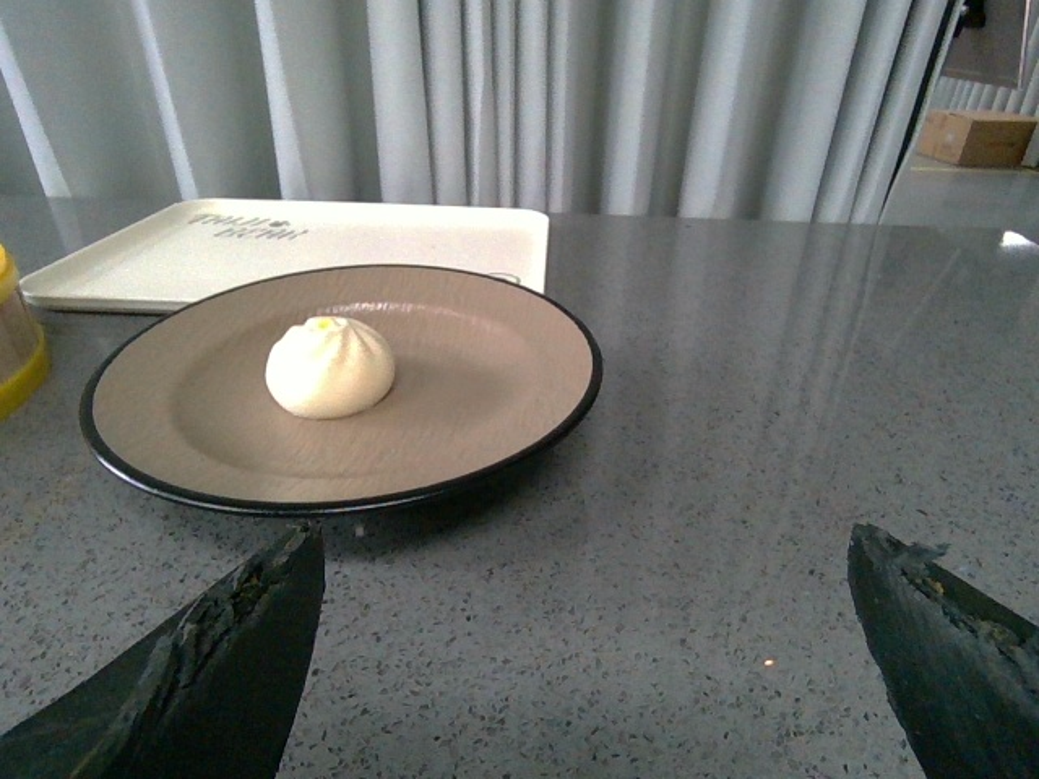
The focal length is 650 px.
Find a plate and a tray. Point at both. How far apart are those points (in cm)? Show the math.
Plate: pixel (499, 369), depth ≈ 33.9 cm
Tray: pixel (197, 250), depth ≈ 59.3 cm
Offset across the image ≈ 31.1 cm
Depth offset = 59.3 − 33.9 = 25.4 cm
Total distance = √(offset across the image² + depth offset²) = √(31.1² + 25.4²) = 40.2 cm
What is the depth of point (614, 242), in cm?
64.9
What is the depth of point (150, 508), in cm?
28.2
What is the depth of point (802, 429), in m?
0.348
